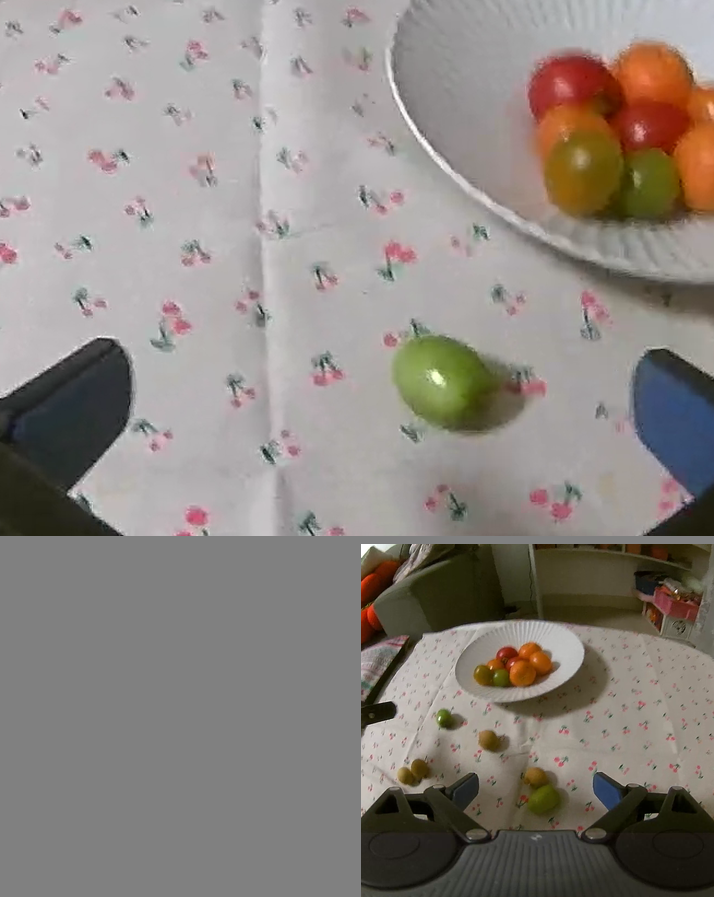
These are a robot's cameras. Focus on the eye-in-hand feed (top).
Query: To grasp the green tomato located at [443, 378], what opening width is needed?
1: 1.6 cm 2: 3.4 cm
Result: 2: 3.4 cm
